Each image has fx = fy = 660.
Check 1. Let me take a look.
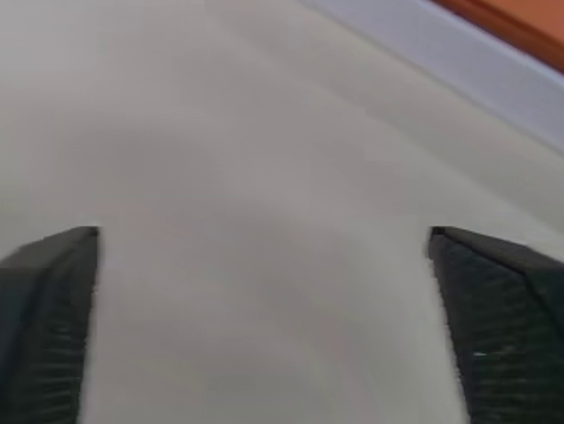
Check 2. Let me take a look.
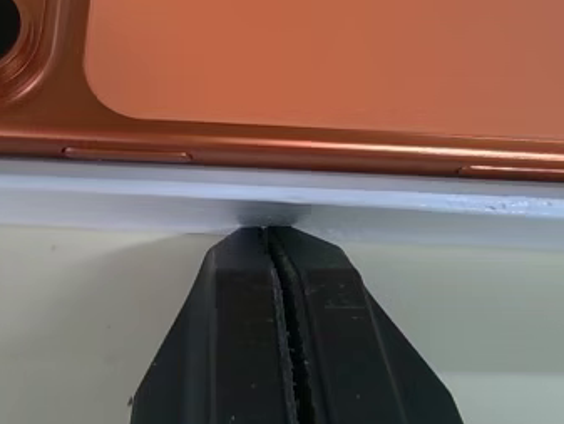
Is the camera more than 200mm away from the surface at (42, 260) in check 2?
Nope.
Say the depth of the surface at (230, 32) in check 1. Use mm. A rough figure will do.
195
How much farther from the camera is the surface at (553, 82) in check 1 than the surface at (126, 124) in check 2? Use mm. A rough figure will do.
93
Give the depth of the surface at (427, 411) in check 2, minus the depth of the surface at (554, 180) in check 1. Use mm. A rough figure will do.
-123
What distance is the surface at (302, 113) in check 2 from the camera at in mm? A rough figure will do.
85
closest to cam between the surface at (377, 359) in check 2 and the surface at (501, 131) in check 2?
surface at (377, 359) in check 2
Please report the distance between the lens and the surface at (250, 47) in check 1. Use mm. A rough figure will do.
194
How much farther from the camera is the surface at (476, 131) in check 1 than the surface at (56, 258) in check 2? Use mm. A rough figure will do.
89
